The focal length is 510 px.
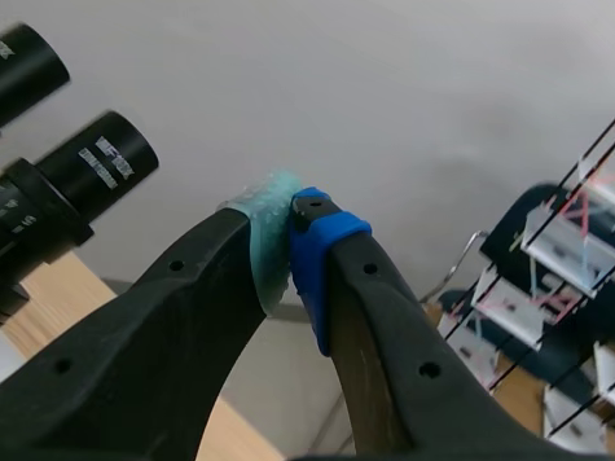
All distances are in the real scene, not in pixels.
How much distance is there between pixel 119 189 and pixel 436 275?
150.1 centimetres

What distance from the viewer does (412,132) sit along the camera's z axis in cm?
128.5

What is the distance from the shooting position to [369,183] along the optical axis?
137.2 centimetres

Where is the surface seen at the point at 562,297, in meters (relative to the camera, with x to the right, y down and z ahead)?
(0.560, 0.147, 1.088)

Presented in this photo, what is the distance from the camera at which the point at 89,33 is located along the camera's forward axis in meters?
1.048

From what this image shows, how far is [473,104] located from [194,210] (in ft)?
2.560

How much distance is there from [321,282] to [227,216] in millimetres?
24

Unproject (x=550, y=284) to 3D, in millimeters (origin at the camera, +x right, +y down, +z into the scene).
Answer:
(549, 122, 1119)

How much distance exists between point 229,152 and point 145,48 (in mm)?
313

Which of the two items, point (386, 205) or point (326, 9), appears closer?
point (326, 9)

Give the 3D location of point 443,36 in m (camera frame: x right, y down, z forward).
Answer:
(0.313, -0.447, 1.125)

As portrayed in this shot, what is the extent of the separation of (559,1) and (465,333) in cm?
82.1

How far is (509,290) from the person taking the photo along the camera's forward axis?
1.152 meters

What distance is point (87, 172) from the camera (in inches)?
7.07

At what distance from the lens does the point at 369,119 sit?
1.250 meters

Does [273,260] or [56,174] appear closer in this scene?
[273,260]

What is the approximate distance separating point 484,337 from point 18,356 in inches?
42.68

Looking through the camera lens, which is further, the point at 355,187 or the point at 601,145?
the point at 355,187

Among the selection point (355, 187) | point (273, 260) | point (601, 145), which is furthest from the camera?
point (355, 187)

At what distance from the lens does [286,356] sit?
167.2 centimetres

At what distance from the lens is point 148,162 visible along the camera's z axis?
194 millimetres

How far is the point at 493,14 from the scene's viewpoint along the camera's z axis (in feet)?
3.601

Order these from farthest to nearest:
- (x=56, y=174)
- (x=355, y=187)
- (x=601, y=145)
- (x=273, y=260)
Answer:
(x=355, y=187) → (x=601, y=145) → (x=56, y=174) → (x=273, y=260)
